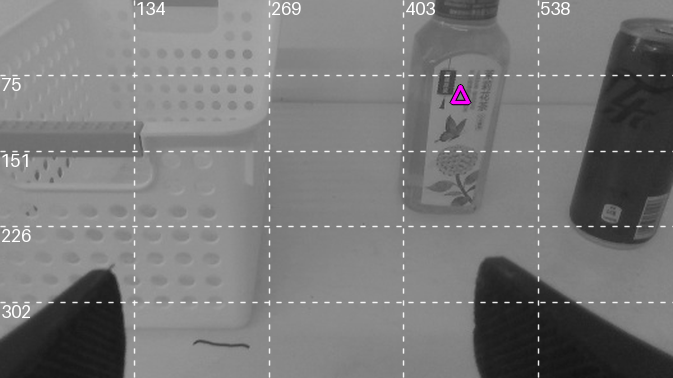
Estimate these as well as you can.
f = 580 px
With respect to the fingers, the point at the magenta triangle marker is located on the right.
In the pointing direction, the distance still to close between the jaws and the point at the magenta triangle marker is twenty-seven centimetres.
